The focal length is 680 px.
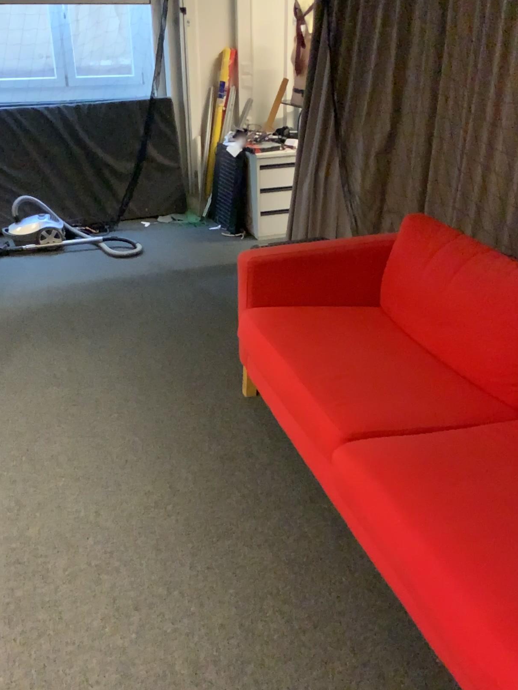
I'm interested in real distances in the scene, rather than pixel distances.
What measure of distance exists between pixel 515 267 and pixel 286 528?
1128mm

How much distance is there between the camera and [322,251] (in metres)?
2.68

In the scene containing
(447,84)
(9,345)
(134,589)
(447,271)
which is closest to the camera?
(134,589)

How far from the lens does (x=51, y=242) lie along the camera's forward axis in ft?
15.7

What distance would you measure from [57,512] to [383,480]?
3.66 ft

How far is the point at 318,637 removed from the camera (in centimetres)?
177

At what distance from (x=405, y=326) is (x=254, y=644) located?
1.29 meters

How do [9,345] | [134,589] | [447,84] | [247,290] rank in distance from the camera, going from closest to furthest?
[134,589] → [247,290] → [447,84] → [9,345]

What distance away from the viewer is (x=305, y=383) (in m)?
2.13

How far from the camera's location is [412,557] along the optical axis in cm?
149

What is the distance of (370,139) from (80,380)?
1850 millimetres

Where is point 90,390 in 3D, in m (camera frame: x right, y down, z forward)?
(-0.73, 0.20, 2.96)

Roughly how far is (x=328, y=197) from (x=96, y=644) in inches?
106

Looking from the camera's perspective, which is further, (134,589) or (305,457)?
(305,457)

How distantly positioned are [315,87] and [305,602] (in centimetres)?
288

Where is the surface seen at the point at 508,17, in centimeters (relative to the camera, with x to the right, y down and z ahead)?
(93, -123, 253)

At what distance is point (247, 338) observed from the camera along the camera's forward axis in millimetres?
2508

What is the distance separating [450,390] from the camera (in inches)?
86.0

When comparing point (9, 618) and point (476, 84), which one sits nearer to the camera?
point (9, 618)

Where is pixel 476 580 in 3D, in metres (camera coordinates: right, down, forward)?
(0.44, 0.48, 1.38)

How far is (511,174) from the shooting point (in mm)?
2661

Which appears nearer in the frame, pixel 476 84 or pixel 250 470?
pixel 250 470

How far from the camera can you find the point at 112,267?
14.6 ft
